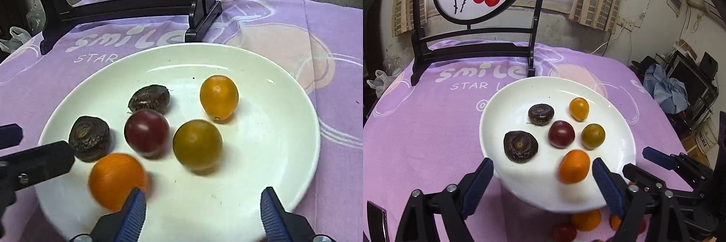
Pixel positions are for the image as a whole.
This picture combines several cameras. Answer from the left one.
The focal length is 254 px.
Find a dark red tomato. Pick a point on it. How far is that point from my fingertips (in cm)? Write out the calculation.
Where the fingertips would meet: at (206, 198), depth: about 12.9 cm
Dark red tomato: at (147, 133), depth: about 19.7 cm
Forward = object depth - fingertip depth = 19.7 - 12.9 = 6.8 cm
Right of the fingertips: about -4.6 cm
Down from the fingertips: about -3.2 cm
Straight-line distance = sqrt(forward^2 + right^2 + down^2) = sqrt(6.8^2 + (-4.6)^2 + (-3.2)^2) = 8.8 cm
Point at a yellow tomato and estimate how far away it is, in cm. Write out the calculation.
Location: (219, 97)
Opposite edges: (208, 77), (232, 117)
Span in pixels = sqrt((232 - 208)^2 + (117 - 77)^2) = 47 px
Actual span: about 4.2 cm
Distance from the camera = focal length * actual span / span in pixels = 254 * 4.2 / 47 = 22.7 cm
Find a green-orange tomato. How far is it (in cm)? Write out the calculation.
Location: (197, 144)
Opposite edges: (195, 172), (199, 119)
Span in pixels = sqrt((199 - 195)^2 + (172 - 119)^2) = 53 px
Actual span: about 3.9 cm
Distance from the camera = focal length * actual span / span in pixels = 254 * 3.9 / 53 = 18.7 cm
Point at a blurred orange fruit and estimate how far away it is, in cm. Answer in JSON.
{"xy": [117, 180], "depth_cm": 15.9}
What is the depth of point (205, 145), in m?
0.178
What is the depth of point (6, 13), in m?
1.050
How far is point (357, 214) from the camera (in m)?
0.157
